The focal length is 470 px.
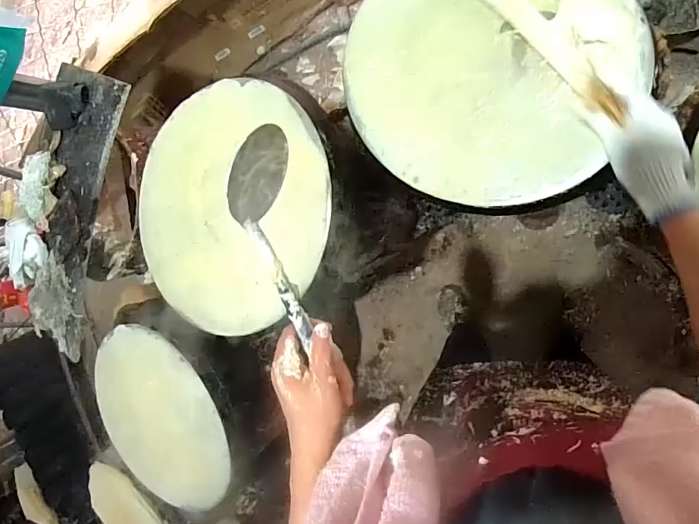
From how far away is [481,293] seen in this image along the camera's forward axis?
51.06 inches

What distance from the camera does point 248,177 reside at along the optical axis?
442 millimetres

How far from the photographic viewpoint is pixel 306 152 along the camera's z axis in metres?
0.615

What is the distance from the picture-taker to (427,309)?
1.380 metres

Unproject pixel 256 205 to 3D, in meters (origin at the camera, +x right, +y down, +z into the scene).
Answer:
(-0.092, -0.056, 0.451)

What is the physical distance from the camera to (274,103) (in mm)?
629

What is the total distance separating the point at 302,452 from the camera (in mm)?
394

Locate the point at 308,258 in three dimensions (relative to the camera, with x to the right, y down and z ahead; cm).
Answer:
(-5.6, -0.5, 63.2)

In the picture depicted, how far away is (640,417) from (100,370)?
94.8 centimetres

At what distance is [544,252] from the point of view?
122.6cm

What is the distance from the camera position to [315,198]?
62.1 centimetres

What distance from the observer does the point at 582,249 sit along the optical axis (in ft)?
3.877

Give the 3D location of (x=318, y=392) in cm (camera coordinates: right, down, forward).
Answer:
(-3.0, 10.9, 39.1)
